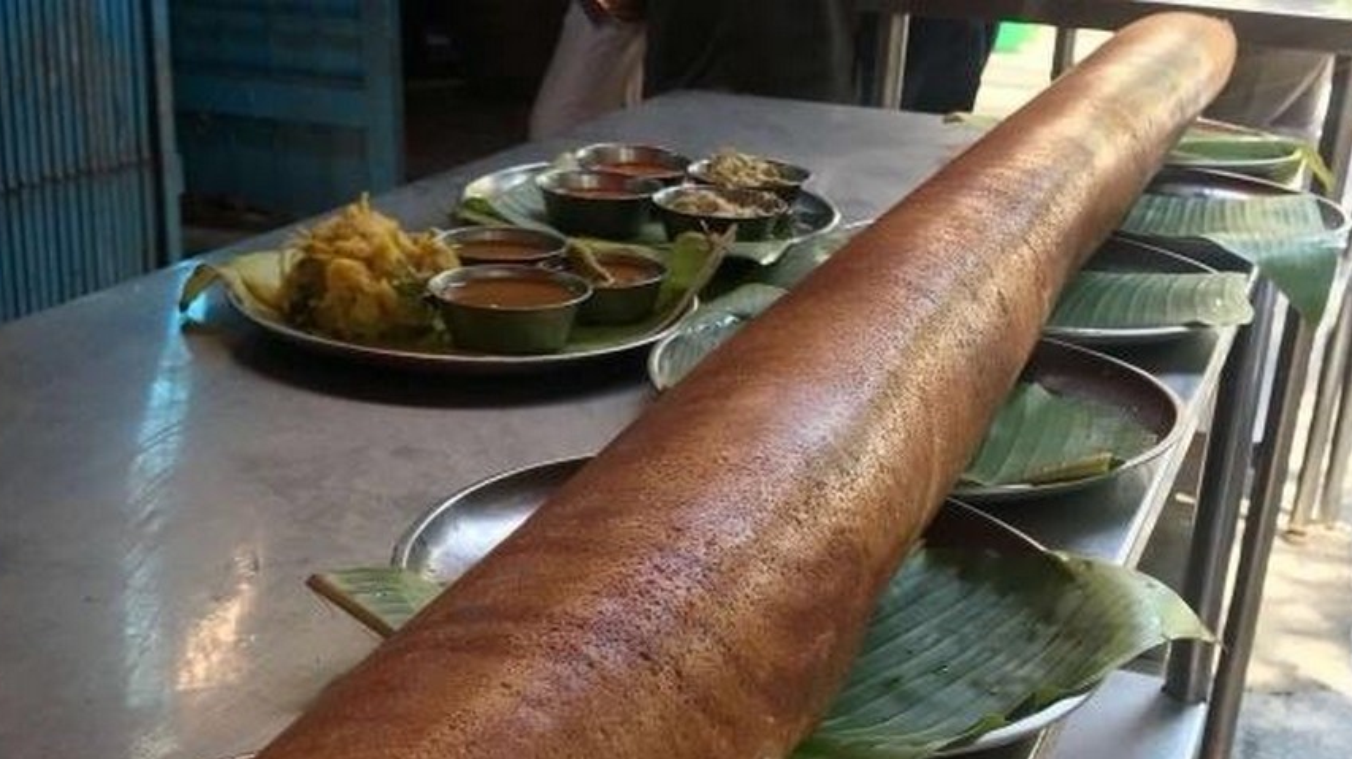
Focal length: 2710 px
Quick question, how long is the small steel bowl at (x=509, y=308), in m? 0.072 meters
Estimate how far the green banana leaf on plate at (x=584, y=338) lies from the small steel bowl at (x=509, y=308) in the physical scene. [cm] 6.8 centimeters
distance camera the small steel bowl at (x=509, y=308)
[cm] 133.4 centimeters
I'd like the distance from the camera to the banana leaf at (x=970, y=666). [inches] 40.7 inches
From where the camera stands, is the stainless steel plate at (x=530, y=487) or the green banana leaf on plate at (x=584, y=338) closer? the stainless steel plate
